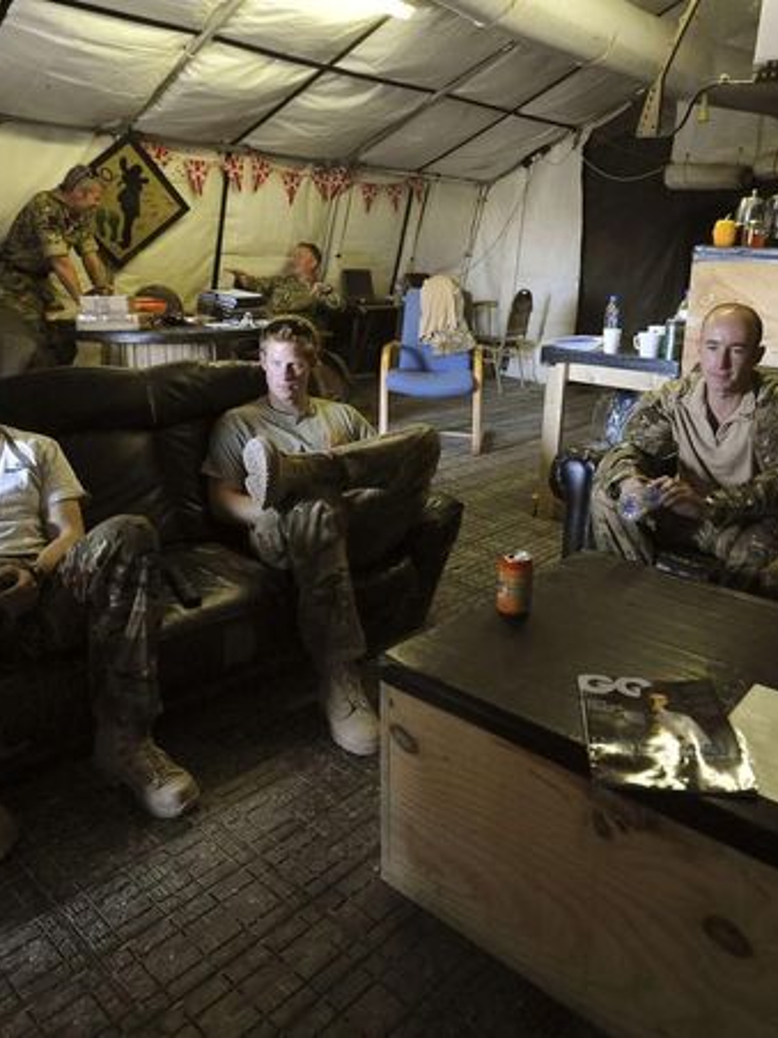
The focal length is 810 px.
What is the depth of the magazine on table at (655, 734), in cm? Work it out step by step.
Edge pixels: (583, 732), (744, 740)
Actual span ~ 23.6 cm
Apparent span = sqrt((744 - 583)**2 + (740 - 732)**2) = 161 px
Depth = focal length * actual span / apparent span = 810 * 23.6 / 161 = 118.7 cm
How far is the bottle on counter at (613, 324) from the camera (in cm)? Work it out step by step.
Edge pixels: (614, 294), (611, 355)
Actual span ~ 27.3 cm
Apparent span = sqrt((614 - 611)**2 + (355 - 294)**2) = 61 px
Depth = focal length * actual span / apparent span = 810 * 27.3 / 61 = 362.5 cm
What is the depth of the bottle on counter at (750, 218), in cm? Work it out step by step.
Edge pixels: (754, 188), (754, 248)
Actual span ~ 22.2 cm
Apparent span = 248 - 188 = 60 px
Depth = focal length * actual span / apparent span = 810 * 22.2 / 60 = 299.7 cm
